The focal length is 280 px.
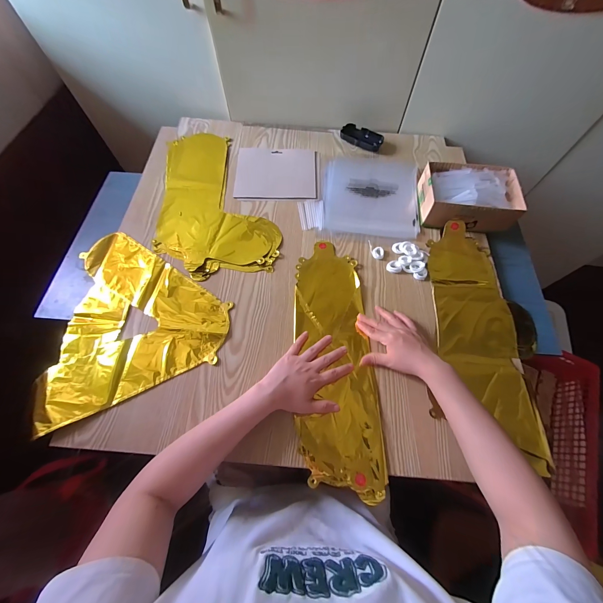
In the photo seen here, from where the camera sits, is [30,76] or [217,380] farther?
[30,76]

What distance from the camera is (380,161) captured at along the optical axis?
27.99 inches

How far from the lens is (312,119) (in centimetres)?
73.5

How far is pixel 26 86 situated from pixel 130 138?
28.4cm

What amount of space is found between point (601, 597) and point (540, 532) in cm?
5.9

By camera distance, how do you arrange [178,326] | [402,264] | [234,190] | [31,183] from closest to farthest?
[178,326] < [402,264] < [234,190] < [31,183]

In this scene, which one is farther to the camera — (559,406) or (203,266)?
(559,406)

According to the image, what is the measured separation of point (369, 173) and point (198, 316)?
0.527 m

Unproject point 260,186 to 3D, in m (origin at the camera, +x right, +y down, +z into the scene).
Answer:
(-0.100, -0.282, 0.673)

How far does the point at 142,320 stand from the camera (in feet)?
1.694

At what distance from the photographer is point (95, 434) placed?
43.4cm

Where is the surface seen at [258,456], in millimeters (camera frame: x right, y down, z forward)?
(-65, 237, 422)

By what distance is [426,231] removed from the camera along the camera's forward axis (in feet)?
2.024

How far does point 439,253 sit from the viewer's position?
22.77 inches

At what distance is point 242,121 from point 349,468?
856 mm

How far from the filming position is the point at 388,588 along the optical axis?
0.781 ft

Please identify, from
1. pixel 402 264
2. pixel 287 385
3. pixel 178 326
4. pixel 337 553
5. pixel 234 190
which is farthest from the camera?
pixel 234 190

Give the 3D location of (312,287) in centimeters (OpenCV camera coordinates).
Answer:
(2.2, -2.8, 54.6)

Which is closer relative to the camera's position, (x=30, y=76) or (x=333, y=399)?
(x=333, y=399)

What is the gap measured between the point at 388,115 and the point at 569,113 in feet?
1.504

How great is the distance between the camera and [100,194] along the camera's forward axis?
671mm

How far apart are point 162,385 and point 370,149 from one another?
735mm

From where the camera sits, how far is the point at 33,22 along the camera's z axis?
69.4 centimetres
